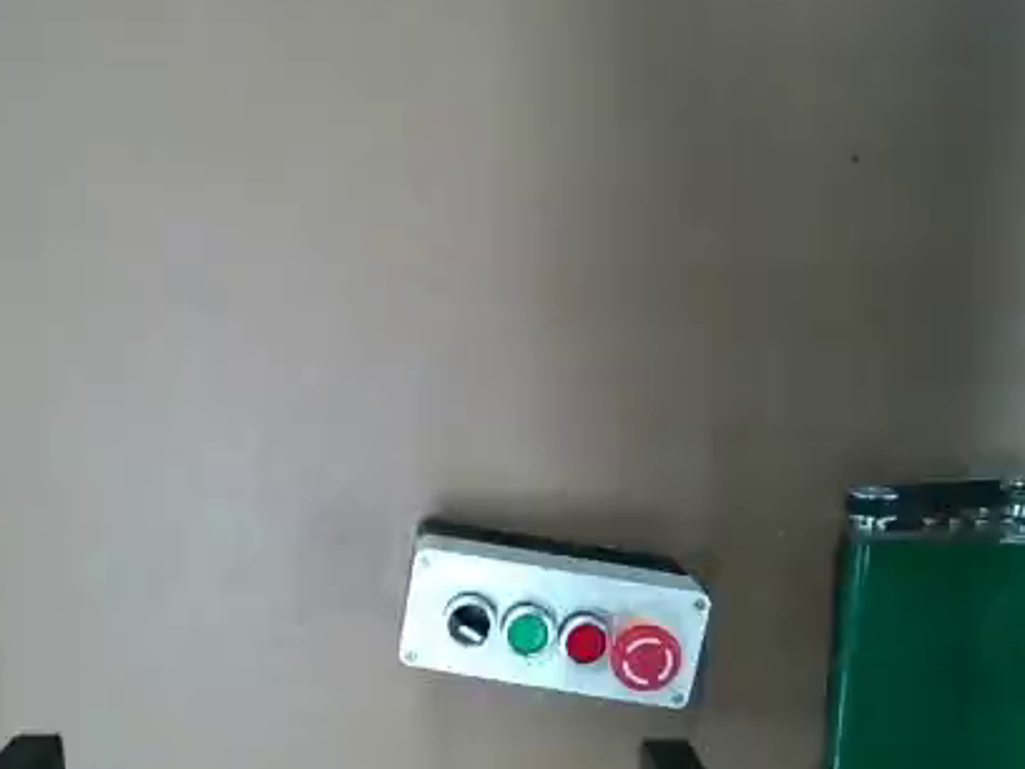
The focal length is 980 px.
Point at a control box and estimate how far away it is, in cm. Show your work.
Pixel: (503, 606)
Edge pixels: (407, 591), (702, 639)
Apparent size = sqrt((702 - 407)^2 + (639 - 591)^2) = 299 px
Real size ≈ 17.1 cm
Depth = focal length * real size / apparent size = 980 * 17.1 / 299 = 56.0 cm
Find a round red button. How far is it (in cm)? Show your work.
Pixel: (644, 657)
Edge pixels: (611, 657), (679, 657)
Apparent size = 679 - 611 = 68 px
Real size ≈ 3.7 cm
Depth = focal length * real size / apparent size = 980 * 3.7 / 68 = 53.3 cm
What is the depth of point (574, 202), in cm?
57.9
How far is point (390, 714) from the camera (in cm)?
63.9
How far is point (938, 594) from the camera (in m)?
0.553
